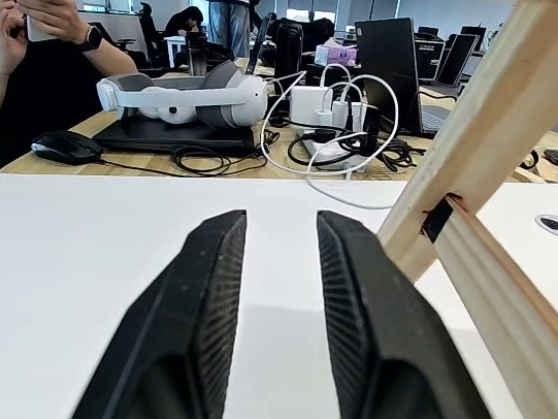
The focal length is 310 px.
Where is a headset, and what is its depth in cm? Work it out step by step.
Pixel: (228, 99)
Edge pixels: (105, 110), (266, 90)
Size in the image = sqrt((266 - 105)^2 + (110 - 90)^2) = 162 px
Real size: about 29.4 cm
Distance from the camera = focal length * real size / size in the image = 310 * 29.4 / 162 = 56.3 cm
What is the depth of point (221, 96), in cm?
53.0
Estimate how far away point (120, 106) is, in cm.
57.2
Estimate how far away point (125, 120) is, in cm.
63.5
